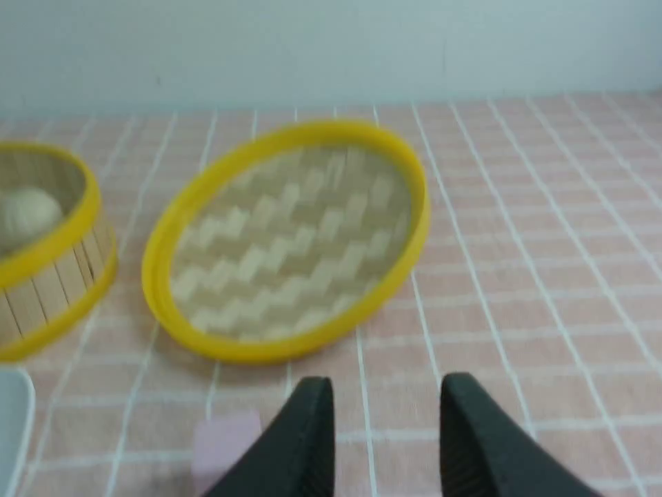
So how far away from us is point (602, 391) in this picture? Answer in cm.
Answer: 38.9cm
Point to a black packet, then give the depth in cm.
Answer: not found
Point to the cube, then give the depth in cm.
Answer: (223, 442), 33.0cm
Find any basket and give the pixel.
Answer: (9, 303)
